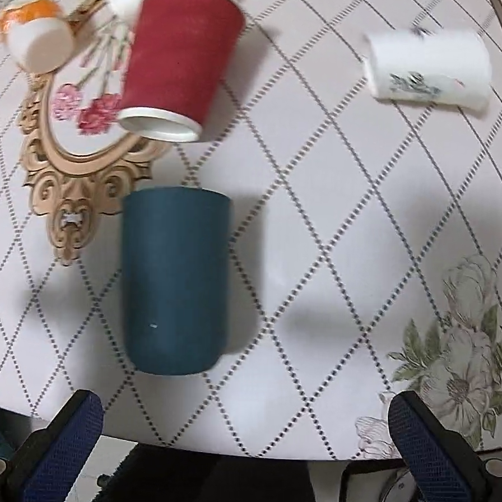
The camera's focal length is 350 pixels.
In a coordinate system for this image where y increases upward, would the dark teal cup located at (176, 284) get a lower y value than the white printed cup located at (430, 68)? Answer: yes
Numbering the items starting from the image's right edge, which gets number 1, the dark teal cup located at (176, 284) or the white printed cup located at (430, 68)? Answer: the white printed cup
Which side of the photo, top or bottom, should a crop start from so that the dark teal cup located at (176, 284) disappears before the white printed cup located at (430, 68)? Answer: bottom
Which side of the white printed cup located at (430, 68) is the inner side, facing the red ribbed paper cup located at (180, 63), in the image, left or right? Answer: left
